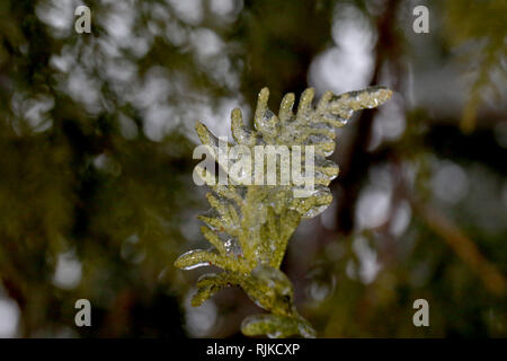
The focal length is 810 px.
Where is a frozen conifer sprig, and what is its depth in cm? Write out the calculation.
Pixel: (269, 207)
Endpoints: (242, 331), (312, 89)
Size in pixels = √((312 − 242)² + (331 − 89)²) = 252 px
Physical size ≈ 5.0 cm
Distance = focal length × physical size ÷ size in pixels = 810 × 5.0 ÷ 252 = 16.1 cm
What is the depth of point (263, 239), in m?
0.160
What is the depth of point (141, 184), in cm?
24.0
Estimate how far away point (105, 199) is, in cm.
23.6
